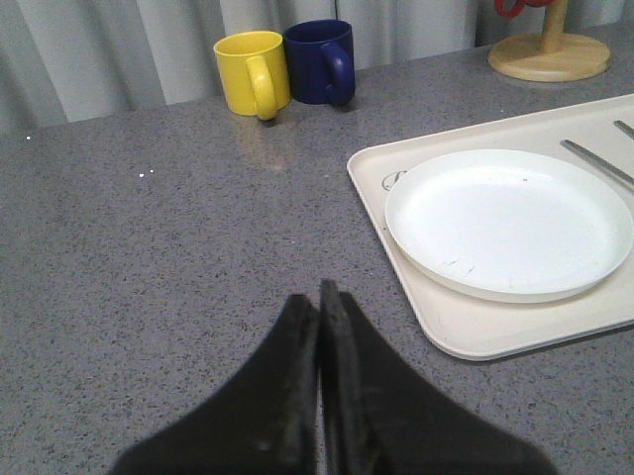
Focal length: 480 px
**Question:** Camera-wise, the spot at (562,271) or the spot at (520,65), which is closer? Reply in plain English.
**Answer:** It looks like the spot at (562,271) is nearer.

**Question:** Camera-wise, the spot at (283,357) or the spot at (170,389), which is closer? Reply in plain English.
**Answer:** It looks like the spot at (283,357) is nearer.

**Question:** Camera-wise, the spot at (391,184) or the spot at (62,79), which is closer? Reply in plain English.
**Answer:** It looks like the spot at (391,184) is nearer.

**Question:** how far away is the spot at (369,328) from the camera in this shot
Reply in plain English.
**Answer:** Roughly 9.9 cm.

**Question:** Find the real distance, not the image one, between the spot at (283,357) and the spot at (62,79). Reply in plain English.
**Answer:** I'd say 68.0 cm.

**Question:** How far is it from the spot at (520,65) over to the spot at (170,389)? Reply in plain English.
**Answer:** 56.7 cm or so.

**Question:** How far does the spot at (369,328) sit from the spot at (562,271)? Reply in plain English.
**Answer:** Around 31.1 cm.

